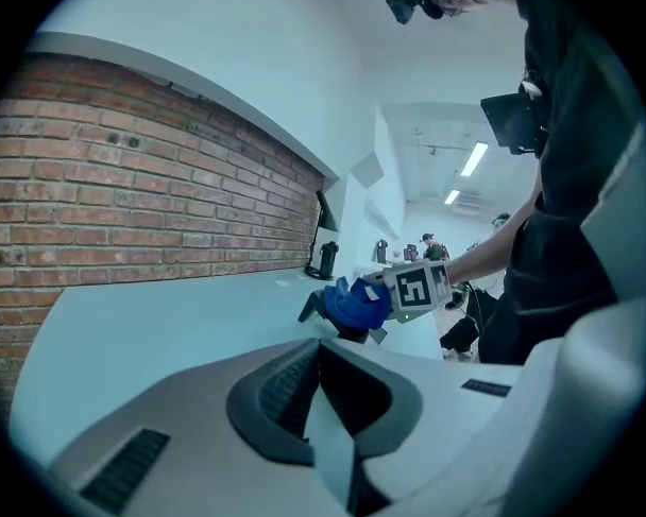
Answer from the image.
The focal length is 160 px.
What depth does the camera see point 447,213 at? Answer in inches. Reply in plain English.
I'd say 180.6 inches.
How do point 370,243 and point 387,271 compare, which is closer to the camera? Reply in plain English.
That's point 387,271.
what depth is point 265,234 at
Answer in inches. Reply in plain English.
Looks like 30.5 inches.
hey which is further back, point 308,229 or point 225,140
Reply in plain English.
Probably point 308,229.
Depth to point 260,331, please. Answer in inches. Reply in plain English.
Roughly 12.8 inches.
